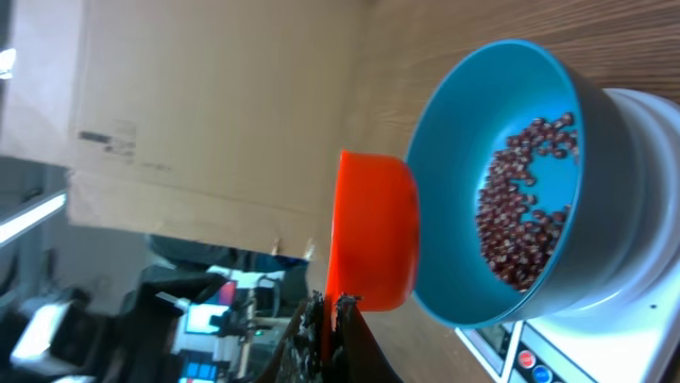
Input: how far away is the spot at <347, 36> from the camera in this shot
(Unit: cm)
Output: Close to 93.6 centimeters.
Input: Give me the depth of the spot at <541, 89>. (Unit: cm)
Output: The depth is 21.8 centimeters.
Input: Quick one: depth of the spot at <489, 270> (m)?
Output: 0.248 meters or so.
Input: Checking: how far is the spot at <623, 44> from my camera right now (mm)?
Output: Its depth is about 235 millimeters.
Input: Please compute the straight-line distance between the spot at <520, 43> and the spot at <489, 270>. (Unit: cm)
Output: It's about 15.3 centimeters.
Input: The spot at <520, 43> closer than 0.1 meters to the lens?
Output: no
